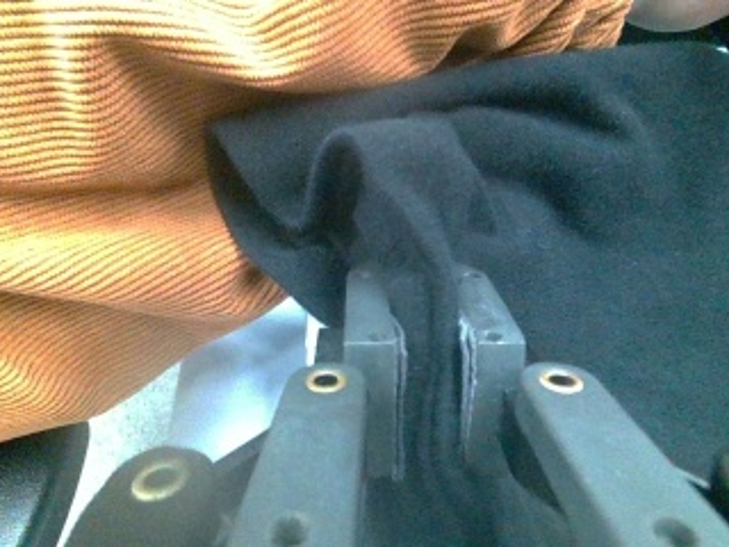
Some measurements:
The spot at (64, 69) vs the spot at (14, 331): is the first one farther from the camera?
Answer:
no
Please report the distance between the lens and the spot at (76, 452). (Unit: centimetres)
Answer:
approx. 16.1 centimeters
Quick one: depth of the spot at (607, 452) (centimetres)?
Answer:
approx. 5.7 centimeters
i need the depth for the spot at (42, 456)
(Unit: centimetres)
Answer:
approx. 15.3 centimeters
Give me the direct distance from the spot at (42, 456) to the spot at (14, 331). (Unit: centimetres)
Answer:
approx. 6.4 centimeters
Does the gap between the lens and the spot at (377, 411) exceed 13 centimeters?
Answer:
no
